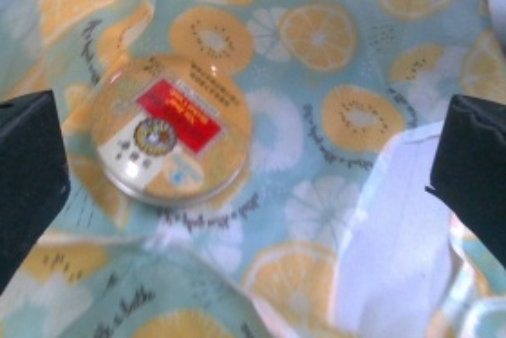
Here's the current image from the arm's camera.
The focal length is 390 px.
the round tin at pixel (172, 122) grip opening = 6.8 centimeters
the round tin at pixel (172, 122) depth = 17.0 centimeters
